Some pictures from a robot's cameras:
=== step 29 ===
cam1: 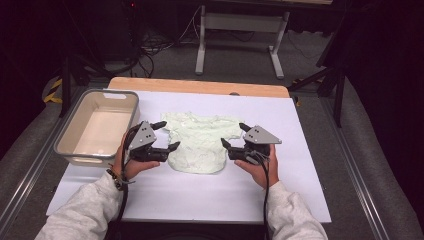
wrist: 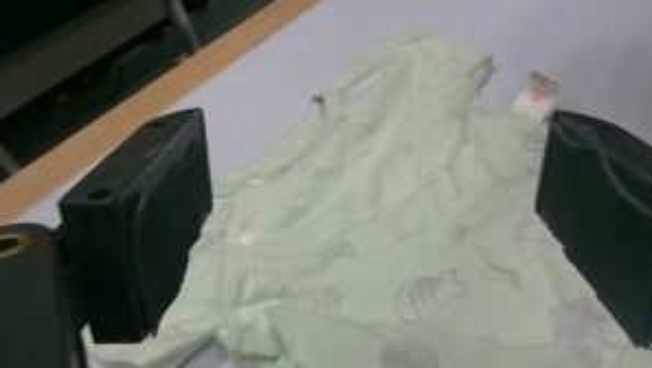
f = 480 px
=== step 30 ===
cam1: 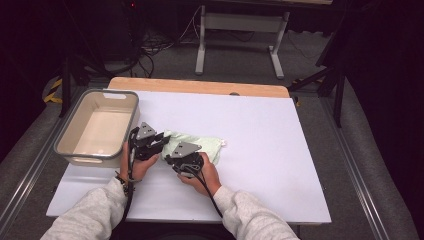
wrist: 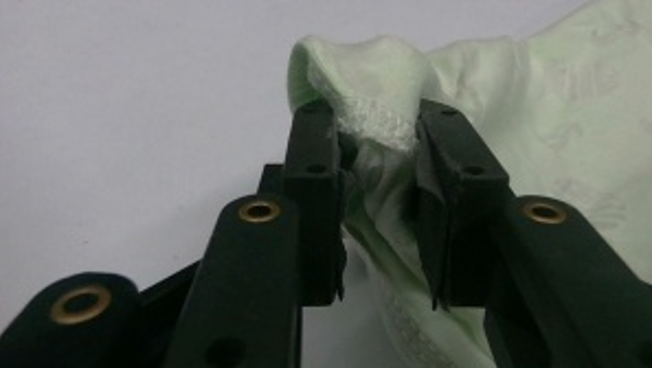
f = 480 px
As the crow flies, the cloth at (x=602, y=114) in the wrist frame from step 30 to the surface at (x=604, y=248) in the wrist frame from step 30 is 12.5 cm.
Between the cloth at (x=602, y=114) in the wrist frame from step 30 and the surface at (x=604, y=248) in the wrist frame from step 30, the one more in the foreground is the surface at (x=604, y=248) in the wrist frame from step 30.
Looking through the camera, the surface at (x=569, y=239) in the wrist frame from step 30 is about 6.7 cm away.
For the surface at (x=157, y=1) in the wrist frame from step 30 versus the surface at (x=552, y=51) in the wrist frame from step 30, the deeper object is the surface at (x=157, y=1) in the wrist frame from step 30.
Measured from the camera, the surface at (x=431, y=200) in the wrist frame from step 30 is 8.4 cm away.
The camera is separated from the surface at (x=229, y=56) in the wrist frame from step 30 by 20.1 cm.
